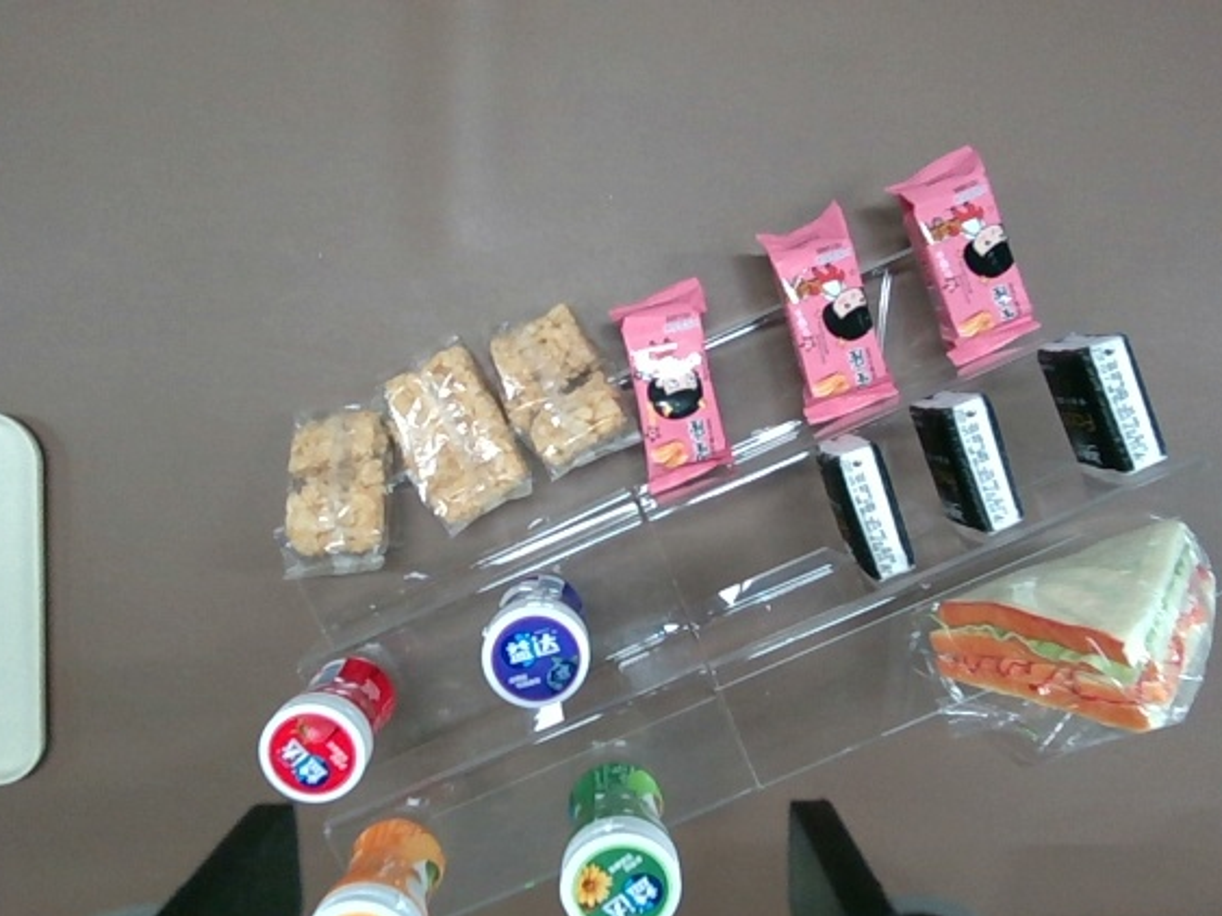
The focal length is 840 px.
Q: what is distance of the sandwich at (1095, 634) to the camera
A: 35.7 cm or so.
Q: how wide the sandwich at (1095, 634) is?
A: It's about 12.1 cm across.
